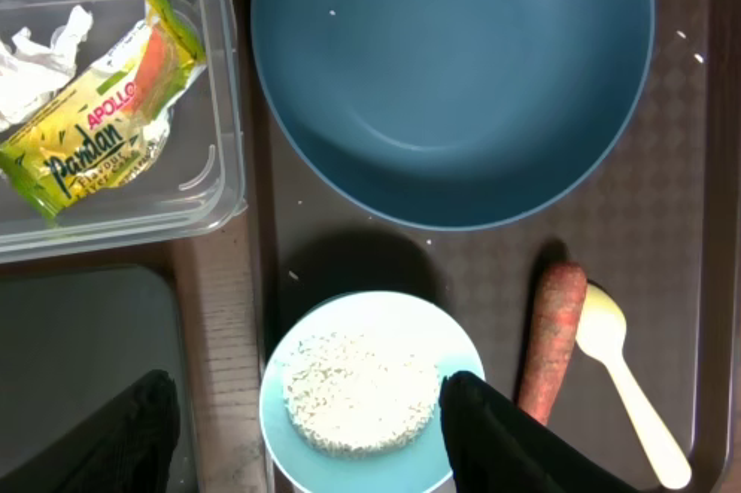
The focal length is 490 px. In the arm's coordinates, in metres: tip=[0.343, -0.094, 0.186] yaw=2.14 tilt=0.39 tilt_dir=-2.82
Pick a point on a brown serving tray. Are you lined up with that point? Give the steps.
Brown serving tray: at (707, 256)
Where the gripper would land: (272, 258)
Offset right in the image ≈ 0.279 m
Offset up in the image ≈ 0.002 m
Image right, in the arm's axes = (cos(yaw), sin(yaw)) = (cos(2.14), sin(2.14)) = (-0.539, 0.842)
Image up, in the arm's axes = (-sin(yaw), cos(yaw)) = (-0.842, -0.539)
Move = offset right × image right + offset up × image up = 0.279 × (-0.539, 0.842) + 0.002 × (-0.842, -0.539) = (-0.152, 0.234) m
New position = tip + move = (0.343, -0.094) + (-0.152, 0.234) = (0.191, 0.140) m
Length of the move = √((-0.152)² + 0.234²) = 0.279 m
Lined up (within 0.02 m)? 0.279 ≥ 0.02, so no
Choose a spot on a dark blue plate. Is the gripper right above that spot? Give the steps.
Dark blue plate: at (453, 76)
Where the gripper would land: (272, 258)
Offset right in the image ≈ 0.105 m
Offset up in the image ≈ 0.108 m
Image right, in the arm's axes = (cos(yaw), sin(yaw)) = (cos(2.14), sin(2.14)) = (-0.539, 0.842)
Image up, in the arm's axes = (-sin(yaw), cos(yaw)) = (-0.842, -0.539)
Move = offset right × image right + offset up × image up = 0.105 × (-0.539, 0.842) + 0.108 × (-0.842, -0.539) = (-0.148, 0.030) m
New position = tip + move = (0.343, -0.094) + (-0.148, 0.030) = (0.195, -0.064) m
Length of the move = √((-0.148)² + 0.030²) = 0.151 m
Lined up (within 0.02 m)? 0.151 ≥ 0.02, so no
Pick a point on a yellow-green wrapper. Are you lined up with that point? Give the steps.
Yellow-green wrapper: at (103, 112)
Where the gripper would land: (272, 258)
Offset right in the image ≈ -0.092 m
Offset up in the image ≈ 0.081 m
Image right, in the arm's axes = (cos(yaw), sin(yaw)) = (cos(2.14), sin(2.14)) = (-0.539, 0.842)
Image up, in the arm's axes = (-sin(yaw), cos(yaw)) = (-0.842, -0.539)
Move = offset right × image right + offset up × image up = -0.092 × (-0.539, 0.842) + 0.081 × (-0.842, -0.539) = (-0.019, -0.121) m
New position = tip + move = (0.343, -0.094) + (-0.019, -0.121) = (0.324, -0.215) m
Length of the move = √((-0.019)² + (-0.121)²) = 0.122 m
Lined up (within 0.02 m)? 0.122 ≥ 0.02, so no
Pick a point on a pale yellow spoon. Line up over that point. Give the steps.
Pale yellow spoon: at (625, 374)
Where the gripper would land: (272, 258)
Offset right in the image ≈ 0.227 m
Offset up in the image ≈ -0.075 m
Image right, in the arm's axes = (cos(yaw), sin(yaw)) = (cos(2.14), sin(2.14)) = (-0.539, 0.842)
Image up, in the arm's axes = (-sin(yaw), cos(yaw)) = (-0.842, -0.539)
Move = offset right × image right + offset up × image up = 0.227 × (-0.539, 0.842) + (-0.075) × (-0.842, -0.539) = (-0.059, 0.232) m
New position = tip + move = (0.343, -0.094) + (-0.059, 0.232) = (0.284, 0.138) m
Length of the move = √((-0.059)² + 0.232²) = 0.239 m
Lined up to begin with (within 0.02 m)? 0.239 ≥ 0.02, so no
